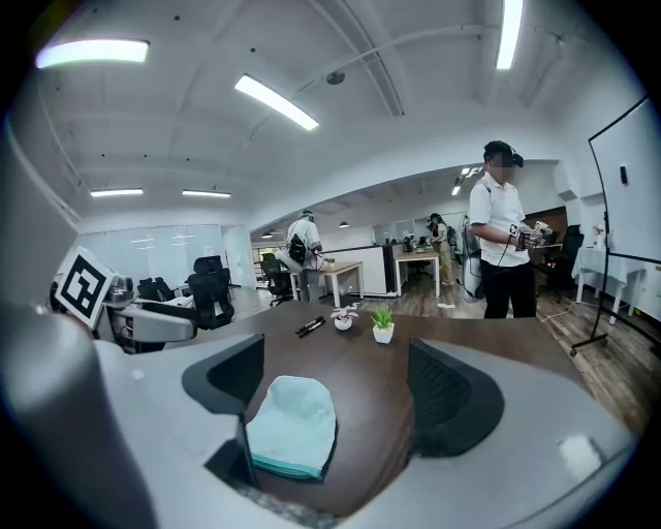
What is the distance between the camera and the surface at (207,192), in metres? Answer in JSON.
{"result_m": 2.83}
does the camera sit more than 0.7 m from the surface at (300,368)
Answer in JSON.
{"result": false}
Checking: how far is the surface at (207,302) from my camera right now, in metres? Answer in JSON.
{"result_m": 1.39}
How far does the camera sit from the surface at (194,231), in metres? Answer in JSON.
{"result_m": 3.50}
Is the surface at (359,402) less than 0.1 m from the camera? Answer in JSON.
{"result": false}
Depth to the surface at (280,345), please. In metres, please. Answer in JSON.
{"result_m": 0.47}
